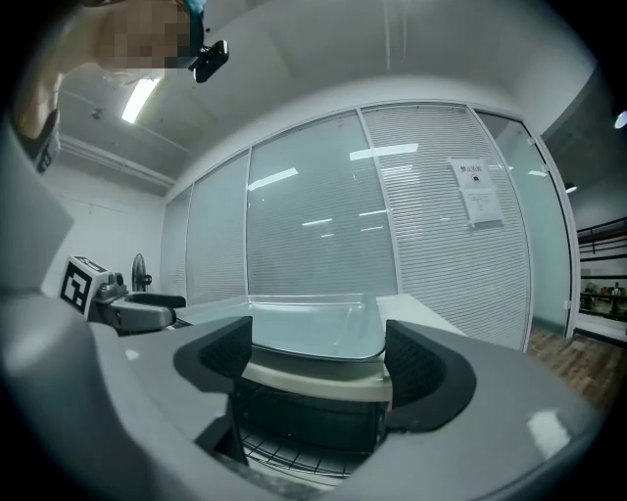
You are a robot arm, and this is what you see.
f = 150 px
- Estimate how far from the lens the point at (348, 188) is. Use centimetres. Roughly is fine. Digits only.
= 92
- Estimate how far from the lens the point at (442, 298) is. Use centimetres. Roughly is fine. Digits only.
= 67
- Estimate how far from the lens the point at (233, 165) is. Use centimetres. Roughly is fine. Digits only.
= 133
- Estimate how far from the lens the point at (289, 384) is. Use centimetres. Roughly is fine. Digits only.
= 9
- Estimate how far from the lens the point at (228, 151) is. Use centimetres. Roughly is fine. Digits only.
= 140
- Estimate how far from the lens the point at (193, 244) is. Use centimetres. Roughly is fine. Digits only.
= 143
